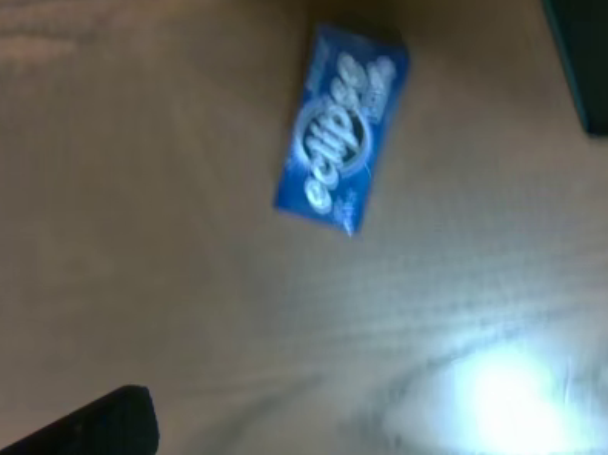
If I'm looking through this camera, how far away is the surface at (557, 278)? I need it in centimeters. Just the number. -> 21.5
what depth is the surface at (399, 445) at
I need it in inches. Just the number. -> 9.7
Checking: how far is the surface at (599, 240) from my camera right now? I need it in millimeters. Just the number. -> 208
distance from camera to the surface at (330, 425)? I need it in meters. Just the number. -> 0.253
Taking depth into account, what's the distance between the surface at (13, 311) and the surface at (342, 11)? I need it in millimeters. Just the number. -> 220
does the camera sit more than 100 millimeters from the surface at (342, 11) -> Yes.
